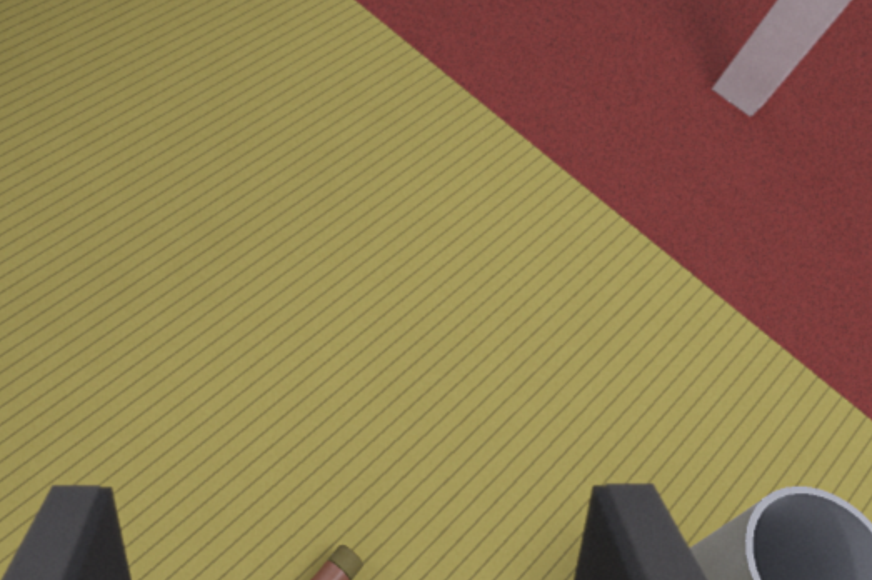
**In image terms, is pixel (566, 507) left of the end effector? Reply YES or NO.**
NO

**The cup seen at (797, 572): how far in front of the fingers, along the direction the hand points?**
about 18.0 centimeters

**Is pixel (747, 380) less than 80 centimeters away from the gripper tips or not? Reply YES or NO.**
YES

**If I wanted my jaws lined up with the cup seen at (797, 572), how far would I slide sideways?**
right by 22.2 centimeters

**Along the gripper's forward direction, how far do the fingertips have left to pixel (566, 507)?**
about 23.1 centimeters

